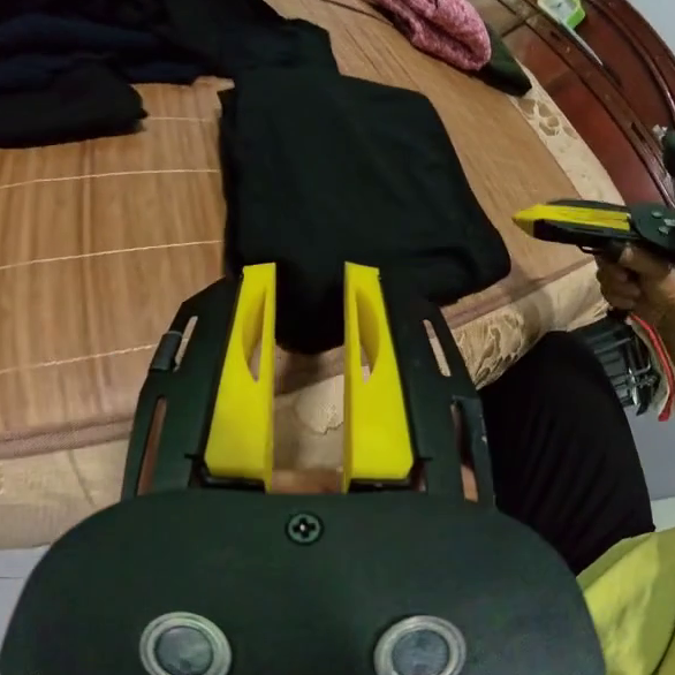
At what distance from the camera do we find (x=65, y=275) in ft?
0.56

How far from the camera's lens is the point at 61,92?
16.3 centimetres

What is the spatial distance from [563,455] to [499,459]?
0.399ft

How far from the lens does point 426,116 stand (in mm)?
362

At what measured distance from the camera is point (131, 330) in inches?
7.51

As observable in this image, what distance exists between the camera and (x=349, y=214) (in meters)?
0.27

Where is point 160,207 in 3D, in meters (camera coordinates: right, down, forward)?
(-0.143, -0.101, 0.222)

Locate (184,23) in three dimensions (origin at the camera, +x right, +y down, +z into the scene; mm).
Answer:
(-173, -360, 231)

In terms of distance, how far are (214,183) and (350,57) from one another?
444mm

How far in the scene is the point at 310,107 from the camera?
0.892ft

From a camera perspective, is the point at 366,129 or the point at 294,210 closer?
the point at 294,210

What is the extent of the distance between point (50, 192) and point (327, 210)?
235 millimetres

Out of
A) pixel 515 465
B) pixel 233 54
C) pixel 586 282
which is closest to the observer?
pixel 233 54

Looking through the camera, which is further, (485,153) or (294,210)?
(485,153)

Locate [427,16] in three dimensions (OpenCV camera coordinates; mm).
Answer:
(263, -786, 542)

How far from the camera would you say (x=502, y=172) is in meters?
0.57

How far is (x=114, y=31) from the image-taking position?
7.05 inches

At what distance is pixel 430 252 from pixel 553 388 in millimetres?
334

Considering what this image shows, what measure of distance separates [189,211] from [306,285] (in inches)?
4.65

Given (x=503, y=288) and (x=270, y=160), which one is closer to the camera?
(x=270, y=160)

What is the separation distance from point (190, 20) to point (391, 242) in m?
0.37

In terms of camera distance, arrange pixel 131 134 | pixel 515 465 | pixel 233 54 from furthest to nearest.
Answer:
pixel 515 465 > pixel 233 54 > pixel 131 134

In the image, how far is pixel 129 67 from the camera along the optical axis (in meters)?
0.22
